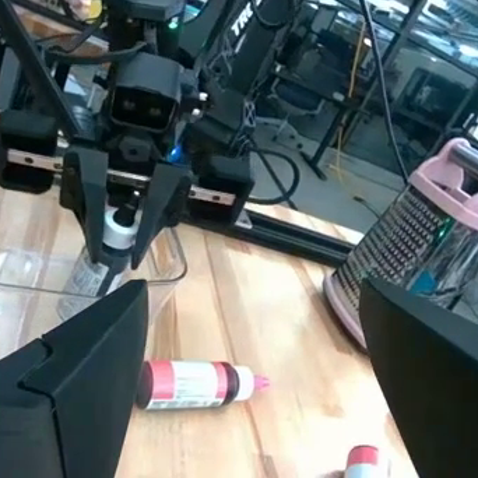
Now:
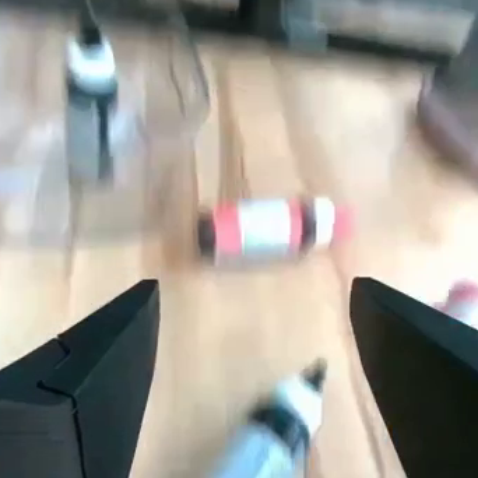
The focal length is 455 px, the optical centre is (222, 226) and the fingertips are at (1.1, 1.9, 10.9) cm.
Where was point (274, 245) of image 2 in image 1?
[202, 396]
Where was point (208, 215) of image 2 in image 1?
[147, 363]
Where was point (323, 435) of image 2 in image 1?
out of view
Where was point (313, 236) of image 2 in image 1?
[235, 393]
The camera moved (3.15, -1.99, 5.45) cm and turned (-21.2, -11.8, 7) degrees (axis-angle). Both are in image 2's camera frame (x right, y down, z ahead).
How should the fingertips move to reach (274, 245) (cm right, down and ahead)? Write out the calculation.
Same point in image 1: (202, 396)
Lens distortion: small
Corrected for the turn = (202, 396) rotated by (21.2, 11.8, -7) degrees = (305, 217)
Shift in x = 305 - 274 = 31 px
Pixels from centre = 305 - 222 = 83 px
Depth = (focal length · move right - pixels from centre · move ahead) / shift = (455 · 3.15 - 83 · 5.45) / 31 = (1433.25 - 452.35) / 31 = 980.9 / 31 = 31.6 cm
Right of the camera = (x - centre x) · depth / focal length = (274 - 222) · 31.6 / 455 = 3.6 cm
Down from the camera = (y - centre y) · depth / focal length = (245 - 226) · 31.6 / 455 = 1.3 cm
Offset = (right, down, depth) - fingertips = (3.6, 1.3, 31.6) - (1.1, 1.9, 10.9) = (2.5, -0.6, 20.7) cm
Would the fingertips close on that exact spot? no
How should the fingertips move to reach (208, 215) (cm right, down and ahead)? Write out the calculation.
Same point in image 1: (147, 363)
Lens distortion: small
Corrected for the turn = (147, 363) rotated by (21.2, 11.8, -7) degrees = (250, 192)
Shift in x = 250 - 208 = 42 px
Pixels from centre = 250 - 222 = 28 px
Depth = (focal length · move right - pixels from centre · move ahead) / shift = (455 · 3.15 - 28 · 5.45) / 42 = (1433.25 - 152.6) / 42 = 1280.65 / 42 = 30.5 cm
Right of the camera = (x - centre x) · depth / focal length = (208 - 222) · 30.5 / 455 = -0.9 cm
Down from the camera = (y - centre y) · depth / focal length = (215 - 226) · 30.5 / 455 = -0.7 cm
Offset = (right, down, depth) - fingertips = (-0.9, -0.7, 30.5) - (1.1, 1.9, 10.9) = (-2.0, -2.6, 19.6) cm
Would the fingertips close on that exact spot? no
